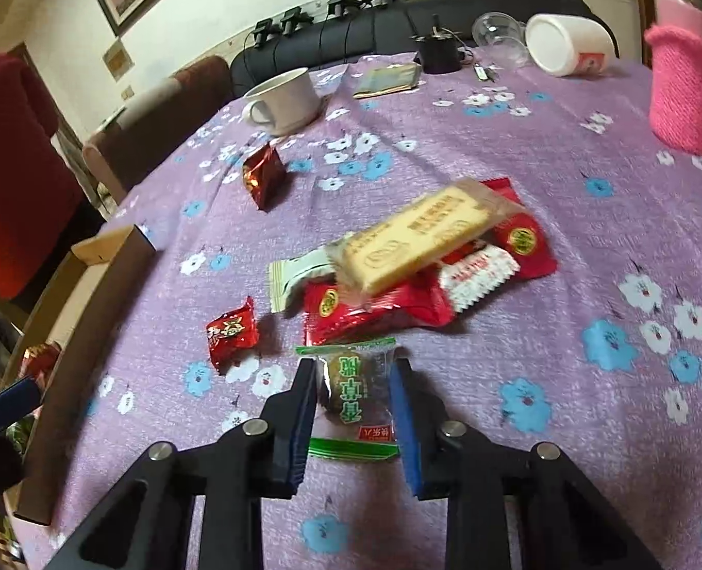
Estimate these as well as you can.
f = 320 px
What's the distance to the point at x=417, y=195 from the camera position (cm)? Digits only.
19.3

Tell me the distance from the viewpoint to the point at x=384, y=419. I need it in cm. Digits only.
10.9

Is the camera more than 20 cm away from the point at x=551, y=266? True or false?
false

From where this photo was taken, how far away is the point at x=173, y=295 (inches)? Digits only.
8.5

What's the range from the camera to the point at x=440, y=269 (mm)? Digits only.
135

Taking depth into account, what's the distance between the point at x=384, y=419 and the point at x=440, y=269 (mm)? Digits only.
68

